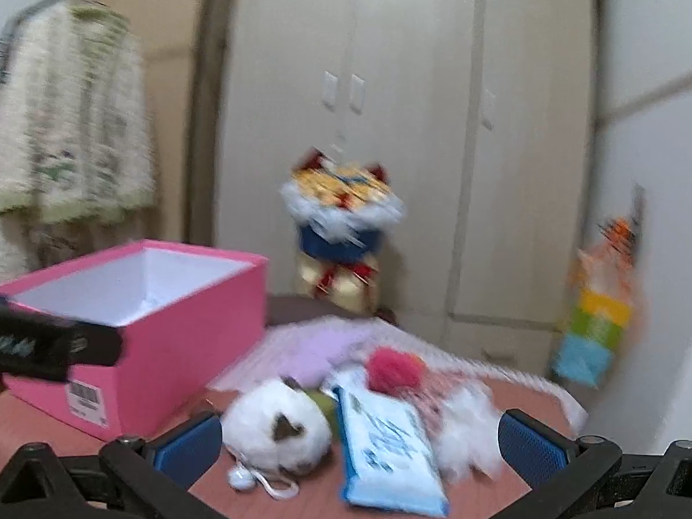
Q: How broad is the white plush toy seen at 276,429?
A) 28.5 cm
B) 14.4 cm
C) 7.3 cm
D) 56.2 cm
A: C) 7.3 cm
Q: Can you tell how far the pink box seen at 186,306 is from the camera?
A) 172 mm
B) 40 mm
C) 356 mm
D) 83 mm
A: C) 356 mm
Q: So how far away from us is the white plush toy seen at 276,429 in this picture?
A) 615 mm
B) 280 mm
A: B) 280 mm
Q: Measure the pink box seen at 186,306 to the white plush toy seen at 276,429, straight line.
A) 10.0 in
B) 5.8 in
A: B) 5.8 in
